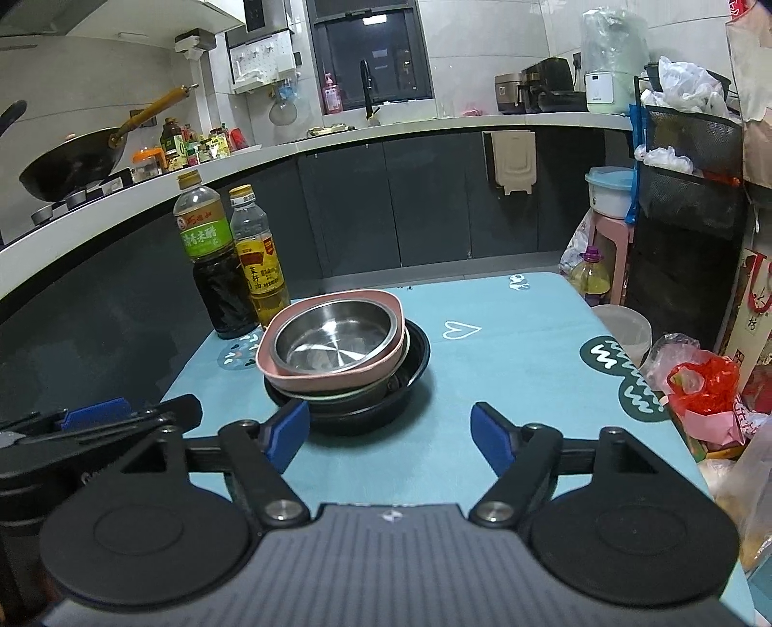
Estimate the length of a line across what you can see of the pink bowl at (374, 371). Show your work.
Real size ≈ 13.8 cm
Opposite edges: (257, 352), (403, 332)
Apparent size = √((403 - 257)² + (352 - 332)²) = 147 px
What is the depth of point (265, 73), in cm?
152.4
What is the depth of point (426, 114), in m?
1.800
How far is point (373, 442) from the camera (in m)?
0.315
